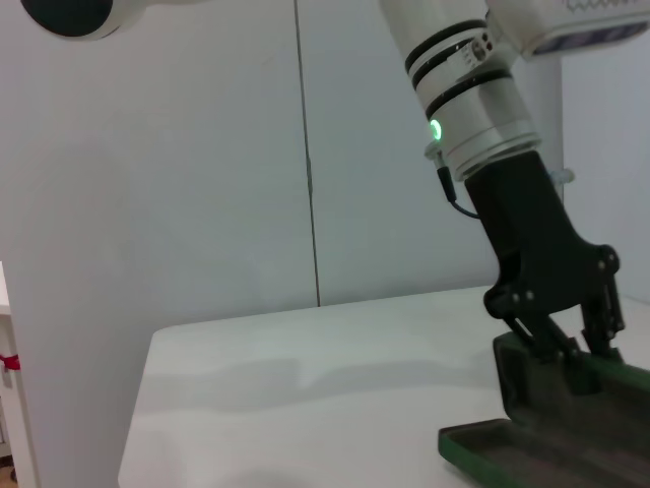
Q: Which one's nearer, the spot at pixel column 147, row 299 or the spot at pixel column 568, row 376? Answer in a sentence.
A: That's the spot at pixel column 568, row 376.
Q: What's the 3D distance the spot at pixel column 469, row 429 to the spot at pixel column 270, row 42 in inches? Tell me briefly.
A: About 22.4 in, straight-line.
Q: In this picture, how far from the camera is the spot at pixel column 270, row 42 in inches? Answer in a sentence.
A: I'd estimate 32.1 in.
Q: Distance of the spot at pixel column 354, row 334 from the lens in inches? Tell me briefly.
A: About 30.2 in.
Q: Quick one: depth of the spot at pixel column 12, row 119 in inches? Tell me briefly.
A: Roughly 30.0 in.
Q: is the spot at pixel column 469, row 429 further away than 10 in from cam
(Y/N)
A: Y
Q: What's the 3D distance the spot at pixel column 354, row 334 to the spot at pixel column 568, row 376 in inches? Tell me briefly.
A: roughly 14.7 in
